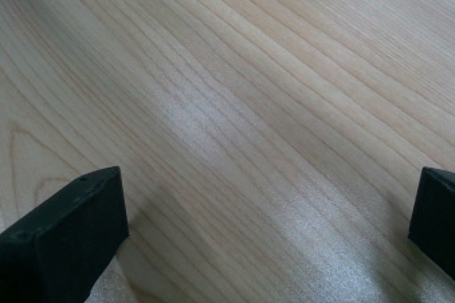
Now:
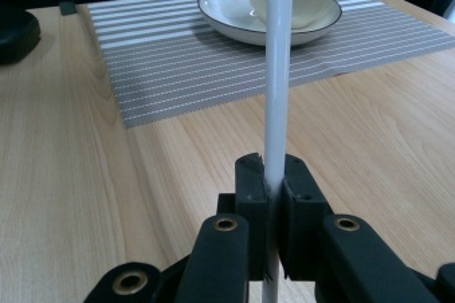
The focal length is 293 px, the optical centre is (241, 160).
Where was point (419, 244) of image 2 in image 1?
[362, 15]
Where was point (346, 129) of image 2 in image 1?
out of view
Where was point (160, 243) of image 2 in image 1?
[19, 89]
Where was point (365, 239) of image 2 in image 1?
on the gripper
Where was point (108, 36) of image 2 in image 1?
out of view
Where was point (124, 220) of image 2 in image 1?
out of view
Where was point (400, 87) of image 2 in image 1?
out of view
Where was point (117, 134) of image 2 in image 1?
out of view
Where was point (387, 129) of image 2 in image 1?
out of view
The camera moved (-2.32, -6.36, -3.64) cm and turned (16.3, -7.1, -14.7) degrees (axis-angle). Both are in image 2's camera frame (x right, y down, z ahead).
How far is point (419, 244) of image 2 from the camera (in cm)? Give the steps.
Match in image 1: (362, 15)
Lens distortion: small
With the camera's turn undone = (362, 15) rotated by (-16.3, 7.1, 14.7) degrees = (418, 140)
Shift in y = 140 - 244 = -104 px
Pixels from centre = 140 - 160 = -20 px
Depth = (focal length · move down - pixels from centre · move ahead) / shift = (293 · (-6.36) - (-20) · (-3.64)) / (-104) = (-1863.48 - 72.8) / (-104) = -1936.28 / (-104) = 18.6 cm
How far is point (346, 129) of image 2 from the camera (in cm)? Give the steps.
Match in image 1: out of view, so can't triangulate
Estimated depth ≈ 25.5 cm
